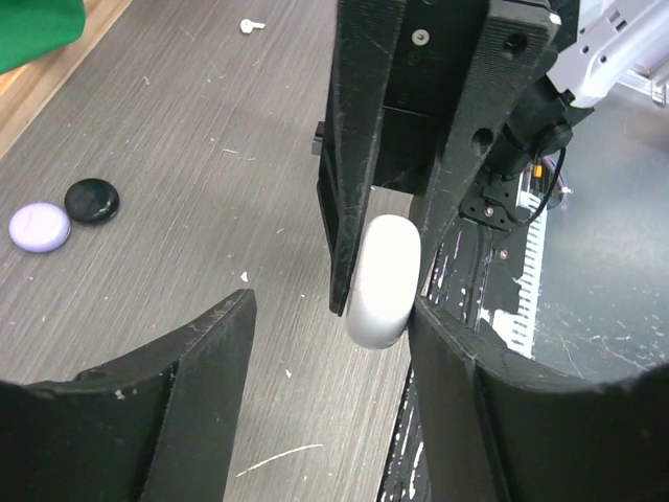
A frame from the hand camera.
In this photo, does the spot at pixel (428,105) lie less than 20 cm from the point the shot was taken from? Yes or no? Yes.
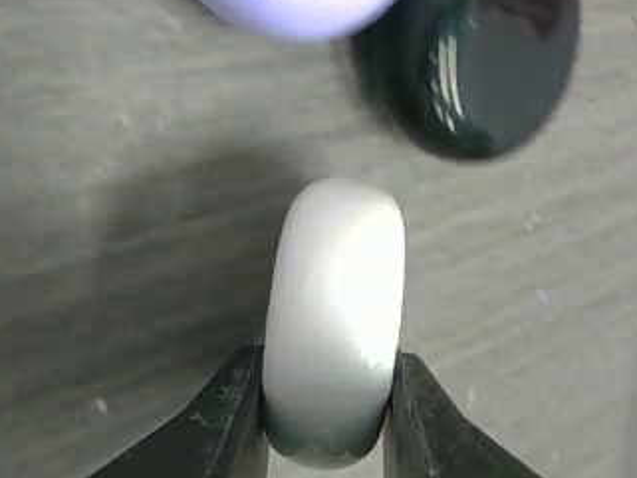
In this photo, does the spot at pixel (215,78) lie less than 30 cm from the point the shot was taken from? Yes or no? Yes.
